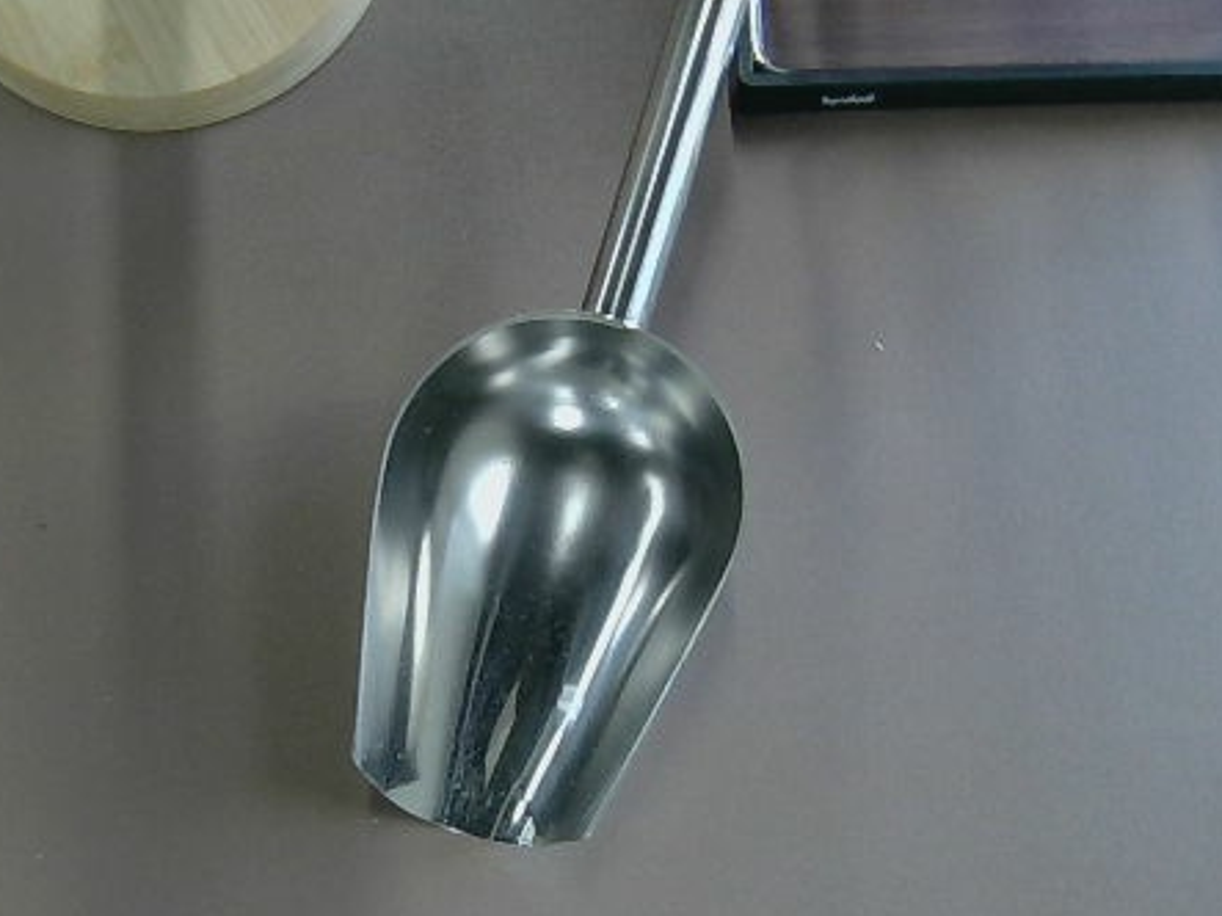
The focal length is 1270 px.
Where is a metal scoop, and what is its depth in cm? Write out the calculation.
Pixel: (544, 602)
Opposite edges: (435, 367), (730, 426)
Span in pixels = sqrt((730 - 435)^2 + (426 - 367)^2) = 301 px
True span ≈ 8.0 cm
Depth = focal length * true span / span in pixels = 1270 * 8.0 / 301 = 33.8 cm
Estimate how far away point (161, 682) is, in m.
0.376
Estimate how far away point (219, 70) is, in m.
0.382
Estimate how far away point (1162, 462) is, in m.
0.373
